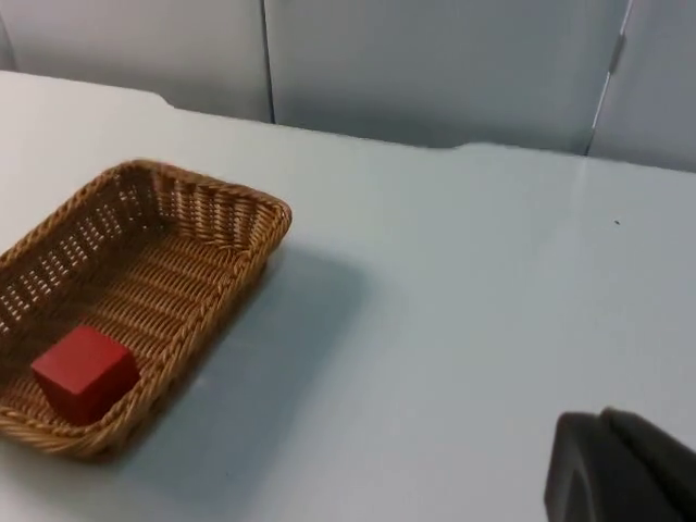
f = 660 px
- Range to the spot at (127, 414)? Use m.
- That's 0.453 m.
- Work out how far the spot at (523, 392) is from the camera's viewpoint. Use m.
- Somewhere near 0.541 m.
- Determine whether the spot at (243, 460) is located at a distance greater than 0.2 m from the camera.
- yes
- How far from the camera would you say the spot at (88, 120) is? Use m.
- The camera is 0.825 m from the spot at (88, 120).
